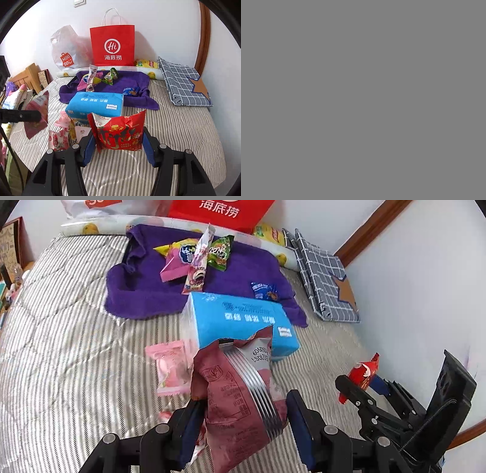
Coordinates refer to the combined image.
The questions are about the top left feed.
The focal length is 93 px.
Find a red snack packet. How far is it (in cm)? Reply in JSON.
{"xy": [120, 133], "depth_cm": 8.8}
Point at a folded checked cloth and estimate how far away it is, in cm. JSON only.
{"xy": [183, 84], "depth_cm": 34.7}
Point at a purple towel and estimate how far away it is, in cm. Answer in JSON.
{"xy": [133, 79], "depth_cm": 42.4}
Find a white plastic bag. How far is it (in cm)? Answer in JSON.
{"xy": [66, 49], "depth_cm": 38.9}
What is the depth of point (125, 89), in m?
0.340
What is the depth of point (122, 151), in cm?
19.8
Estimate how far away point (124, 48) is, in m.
0.398
